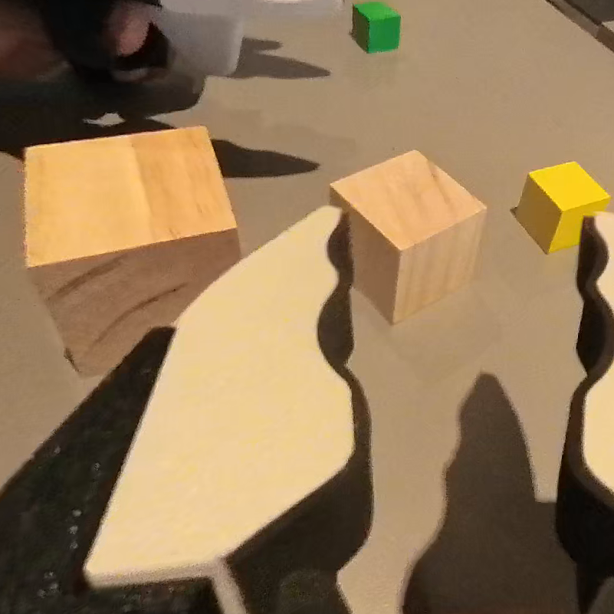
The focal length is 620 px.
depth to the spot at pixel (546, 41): 355 millimetres
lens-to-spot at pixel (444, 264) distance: 212 millimetres
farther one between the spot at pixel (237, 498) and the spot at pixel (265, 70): the spot at pixel (265, 70)
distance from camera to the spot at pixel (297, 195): 267 millimetres
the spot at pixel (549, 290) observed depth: 228 millimetres
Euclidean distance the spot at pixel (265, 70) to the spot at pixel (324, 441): 289 millimetres
